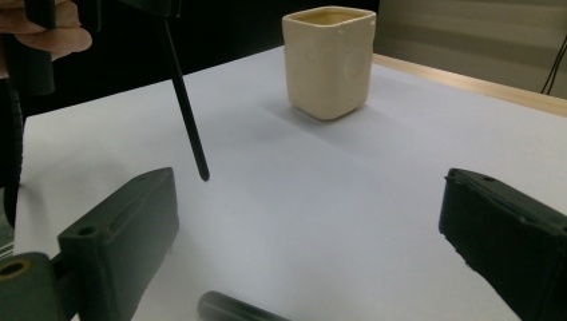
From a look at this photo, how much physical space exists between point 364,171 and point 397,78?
0.229 meters

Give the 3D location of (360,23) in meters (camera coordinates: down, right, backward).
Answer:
(-0.138, 0.078, -0.291)

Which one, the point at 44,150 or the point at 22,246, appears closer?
the point at 22,246

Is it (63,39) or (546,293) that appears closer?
(546,293)

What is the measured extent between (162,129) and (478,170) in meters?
0.345

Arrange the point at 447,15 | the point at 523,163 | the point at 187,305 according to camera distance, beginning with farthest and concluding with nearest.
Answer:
the point at 447,15, the point at 523,163, the point at 187,305

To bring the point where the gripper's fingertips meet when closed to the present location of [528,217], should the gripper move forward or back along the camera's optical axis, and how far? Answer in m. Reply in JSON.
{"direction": "back", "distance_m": 0.048}

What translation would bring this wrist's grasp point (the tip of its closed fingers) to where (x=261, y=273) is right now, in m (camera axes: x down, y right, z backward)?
(0.069, -0.023, -0.082)

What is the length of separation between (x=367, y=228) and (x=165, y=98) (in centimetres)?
36.1

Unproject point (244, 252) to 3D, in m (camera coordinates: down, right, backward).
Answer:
(0.066, -0.028, -0.209)

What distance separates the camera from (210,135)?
1.120ft

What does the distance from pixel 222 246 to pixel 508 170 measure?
25.1 cm

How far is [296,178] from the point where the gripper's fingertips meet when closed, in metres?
0.156

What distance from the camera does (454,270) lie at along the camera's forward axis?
184mm

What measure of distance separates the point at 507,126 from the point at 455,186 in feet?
0.964

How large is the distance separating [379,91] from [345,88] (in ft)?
0.319

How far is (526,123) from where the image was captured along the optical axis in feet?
1.005

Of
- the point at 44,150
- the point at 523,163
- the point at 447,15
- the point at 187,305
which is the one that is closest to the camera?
the point at 187,305

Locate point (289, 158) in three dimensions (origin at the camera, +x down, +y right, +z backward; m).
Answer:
(-0.001, 0.007, -0.294)

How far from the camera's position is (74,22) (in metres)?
0.195

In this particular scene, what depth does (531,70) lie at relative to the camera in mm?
1148

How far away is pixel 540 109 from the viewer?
36.8cm

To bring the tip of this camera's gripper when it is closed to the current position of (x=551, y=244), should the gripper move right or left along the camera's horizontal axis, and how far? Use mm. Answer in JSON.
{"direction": "right", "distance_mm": 46}

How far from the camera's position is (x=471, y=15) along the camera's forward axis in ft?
3.983

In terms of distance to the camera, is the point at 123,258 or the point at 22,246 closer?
the point at 123,258

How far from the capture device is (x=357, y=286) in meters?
0.181

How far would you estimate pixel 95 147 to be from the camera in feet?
1.124
